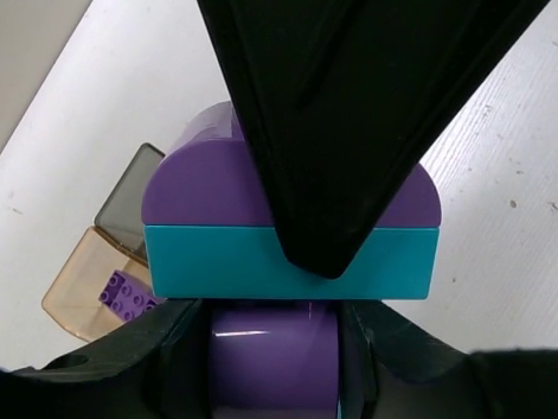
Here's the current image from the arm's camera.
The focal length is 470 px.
Input: Estimate how far from the lens the teal brick seen at [209, 265] is. I need it in centimeters.
Output: Around 10.3cm
Input: Please tell me the depth of the purple arched brick seen at [193, 181] as seen from the camera. I need it in centimeters.
Output: Around 9.5cm
Input: What depth does the camera see the small purple lego seen at [129, 293] at (centimeters)?
Output: Around 40.3cm
